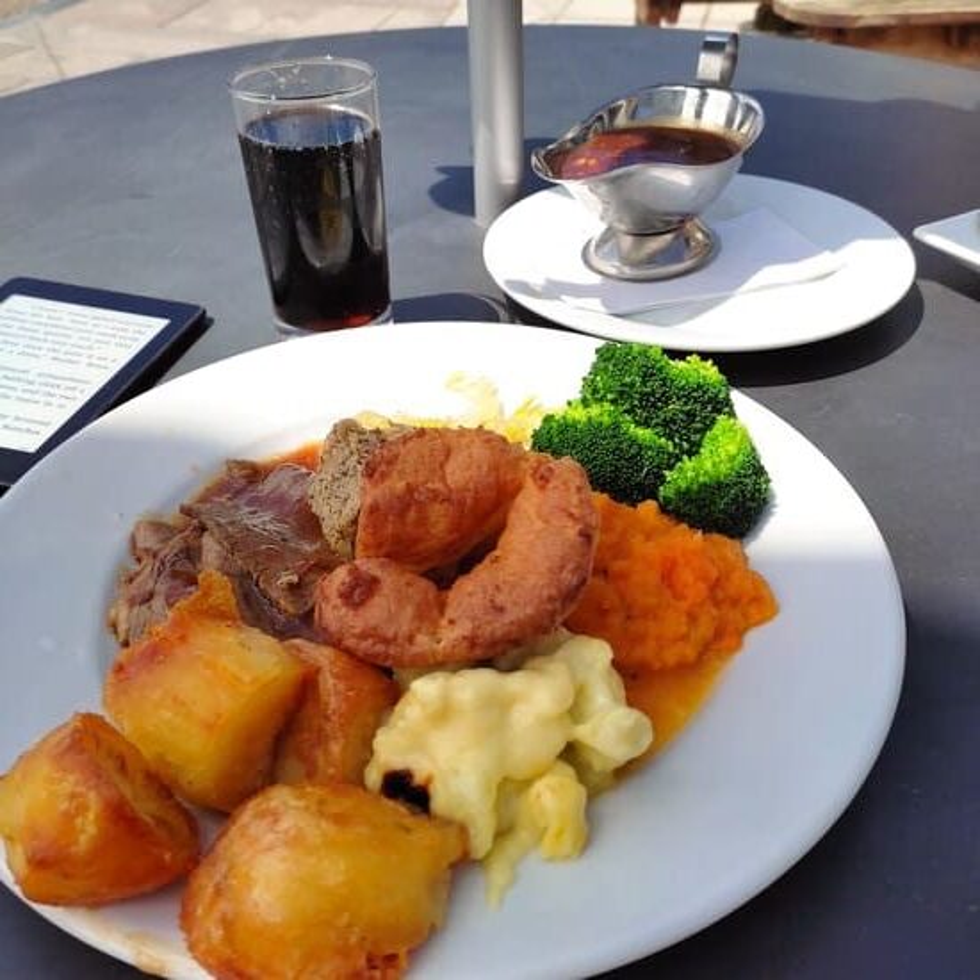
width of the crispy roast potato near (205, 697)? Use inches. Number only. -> 2.3
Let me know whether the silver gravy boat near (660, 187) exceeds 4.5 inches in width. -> nope
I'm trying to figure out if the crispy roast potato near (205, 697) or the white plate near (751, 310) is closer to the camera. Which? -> crispy roast potato
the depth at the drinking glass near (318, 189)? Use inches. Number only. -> 27.4
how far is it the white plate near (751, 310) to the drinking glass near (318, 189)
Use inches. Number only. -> 7.5
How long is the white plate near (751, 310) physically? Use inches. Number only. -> 7.1
